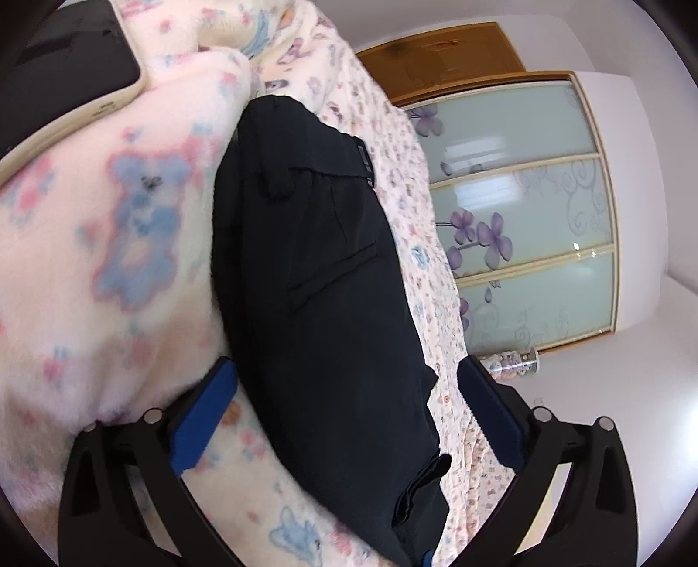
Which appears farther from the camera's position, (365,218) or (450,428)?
(450,428)

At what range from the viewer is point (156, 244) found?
0.209 feet

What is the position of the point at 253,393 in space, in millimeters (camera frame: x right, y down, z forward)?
(-42, 47, 105)

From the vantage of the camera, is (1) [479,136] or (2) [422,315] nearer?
(2) [422,315]

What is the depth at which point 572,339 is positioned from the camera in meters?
1.95

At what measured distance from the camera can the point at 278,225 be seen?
109 millimetres

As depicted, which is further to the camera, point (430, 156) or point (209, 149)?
point (430, 156)

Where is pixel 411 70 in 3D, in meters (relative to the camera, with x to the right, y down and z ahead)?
(0.636, -2.154, 1.998)

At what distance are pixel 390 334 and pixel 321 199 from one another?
0.406ft

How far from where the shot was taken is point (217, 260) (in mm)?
97

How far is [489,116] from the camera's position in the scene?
1.64m

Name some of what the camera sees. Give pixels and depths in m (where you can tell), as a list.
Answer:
- sliding wardrobe (524,218): 1.826 m
- wooden door (436,52)
- cream fleece blanket (108,270)

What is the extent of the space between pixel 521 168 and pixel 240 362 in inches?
93.24

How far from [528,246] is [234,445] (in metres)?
2.42

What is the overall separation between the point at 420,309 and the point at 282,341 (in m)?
0.44

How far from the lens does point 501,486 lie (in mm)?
944

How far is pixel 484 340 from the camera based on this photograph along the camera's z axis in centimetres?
227.5

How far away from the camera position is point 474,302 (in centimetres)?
220.5
